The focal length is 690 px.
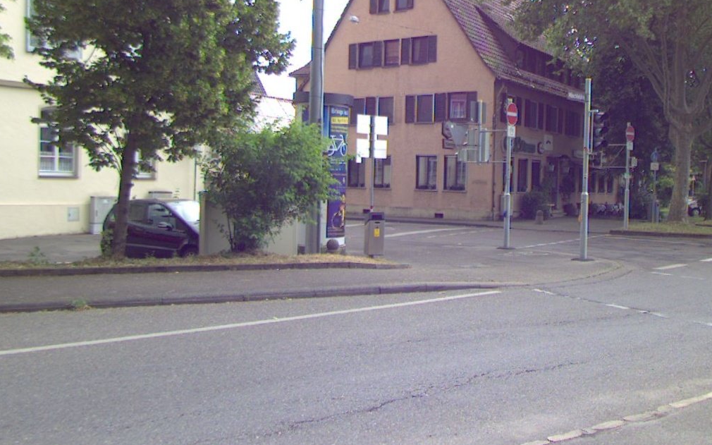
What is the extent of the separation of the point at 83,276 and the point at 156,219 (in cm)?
623

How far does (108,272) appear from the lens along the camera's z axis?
10025mm

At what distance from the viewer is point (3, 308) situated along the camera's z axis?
8086 mm

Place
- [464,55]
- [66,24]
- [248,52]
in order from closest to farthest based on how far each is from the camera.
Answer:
[66,24], [248,52], [464,55]

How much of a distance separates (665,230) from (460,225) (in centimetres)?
764

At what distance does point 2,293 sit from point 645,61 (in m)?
28.8

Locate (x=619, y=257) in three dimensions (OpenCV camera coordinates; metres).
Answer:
(6.09, 0.78, 15.61)

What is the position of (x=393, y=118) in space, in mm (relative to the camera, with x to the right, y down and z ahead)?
(1917, -5070, 35118)

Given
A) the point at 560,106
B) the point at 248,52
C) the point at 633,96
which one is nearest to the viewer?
the point at 248,52

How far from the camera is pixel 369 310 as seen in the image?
8.52 m

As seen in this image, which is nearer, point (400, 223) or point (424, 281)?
point (424, 281)

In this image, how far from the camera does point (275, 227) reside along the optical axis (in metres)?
14.4

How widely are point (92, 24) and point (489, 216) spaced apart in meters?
22.2

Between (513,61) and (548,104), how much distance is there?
3.00 metres

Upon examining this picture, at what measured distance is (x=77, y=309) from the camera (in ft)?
26.8

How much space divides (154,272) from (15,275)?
1.72m

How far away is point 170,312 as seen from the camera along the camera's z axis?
817cm

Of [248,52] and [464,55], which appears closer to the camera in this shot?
[248,52]

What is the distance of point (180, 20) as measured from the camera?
409 inches

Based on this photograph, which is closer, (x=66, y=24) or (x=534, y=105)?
(x=66, y=24)

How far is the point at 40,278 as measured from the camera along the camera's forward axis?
30.8ft

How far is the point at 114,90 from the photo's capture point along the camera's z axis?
1001 cm

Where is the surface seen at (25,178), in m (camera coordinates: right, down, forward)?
(-10.18, -1.34, 22.56)
